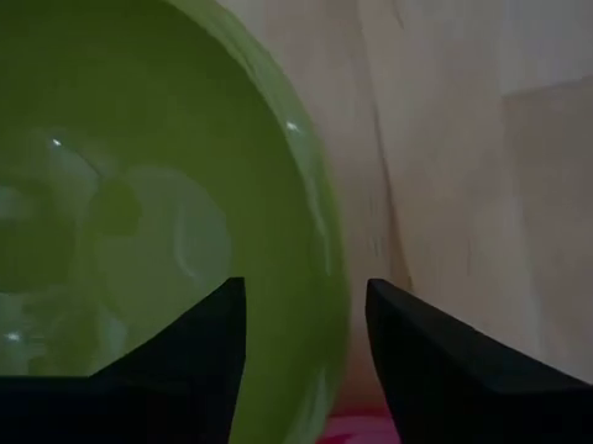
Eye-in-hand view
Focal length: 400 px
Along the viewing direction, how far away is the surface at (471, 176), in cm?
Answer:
Approx. 17.0 cm
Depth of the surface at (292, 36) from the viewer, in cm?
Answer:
Approx. 17.9 cm
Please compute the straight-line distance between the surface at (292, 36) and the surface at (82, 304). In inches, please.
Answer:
Approx. 6.2 in
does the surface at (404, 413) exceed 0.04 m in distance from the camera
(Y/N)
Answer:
Y
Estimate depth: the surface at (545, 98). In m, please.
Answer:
Approx. 0.164 m
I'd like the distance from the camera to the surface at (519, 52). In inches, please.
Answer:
Approx. 6.5 in
